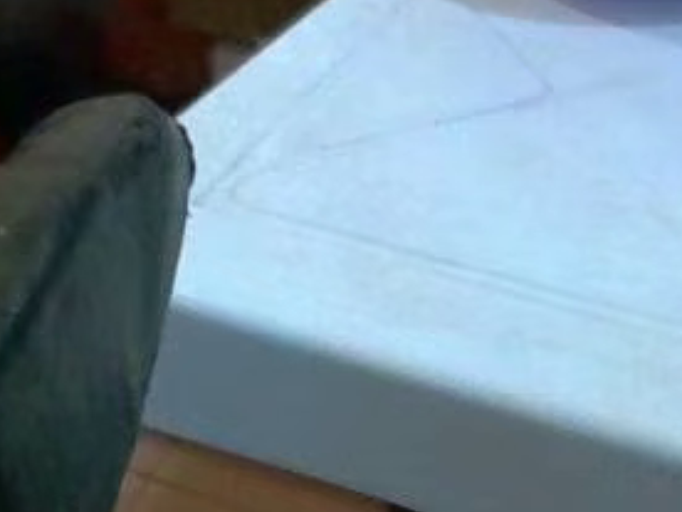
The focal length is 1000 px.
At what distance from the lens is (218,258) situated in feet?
0.718

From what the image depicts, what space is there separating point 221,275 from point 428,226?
0.049 metres

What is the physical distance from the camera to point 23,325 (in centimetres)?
6.6

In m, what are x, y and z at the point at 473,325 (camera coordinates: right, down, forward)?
(0.027, 0.014, 0.203)

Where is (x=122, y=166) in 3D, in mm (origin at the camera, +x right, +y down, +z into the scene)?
(-18, -8, 85)

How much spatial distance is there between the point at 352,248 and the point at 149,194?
13.2 cm

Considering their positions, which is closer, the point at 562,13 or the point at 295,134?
the point at 295,134

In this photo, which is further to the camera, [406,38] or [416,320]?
[406,38]

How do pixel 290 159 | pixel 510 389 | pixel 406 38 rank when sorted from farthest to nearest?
pixel 406 38
pixel 290 159
pixel 510 389

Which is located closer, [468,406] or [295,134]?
[468,406]

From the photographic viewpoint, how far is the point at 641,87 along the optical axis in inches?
11.32

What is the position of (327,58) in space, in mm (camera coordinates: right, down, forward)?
(-4, -60, 302)

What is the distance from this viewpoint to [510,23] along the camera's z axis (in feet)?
1.072

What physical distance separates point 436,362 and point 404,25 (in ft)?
0.527

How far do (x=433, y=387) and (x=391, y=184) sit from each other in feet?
0.217

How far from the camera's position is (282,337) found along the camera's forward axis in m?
0.202

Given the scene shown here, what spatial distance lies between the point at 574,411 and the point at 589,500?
0.057ft

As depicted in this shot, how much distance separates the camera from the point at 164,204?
0.319 ft

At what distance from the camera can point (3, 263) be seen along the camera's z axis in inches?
2.71

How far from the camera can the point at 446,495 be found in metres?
0.204

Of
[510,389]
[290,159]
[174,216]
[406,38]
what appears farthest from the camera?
[406,38]

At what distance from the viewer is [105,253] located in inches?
3.13
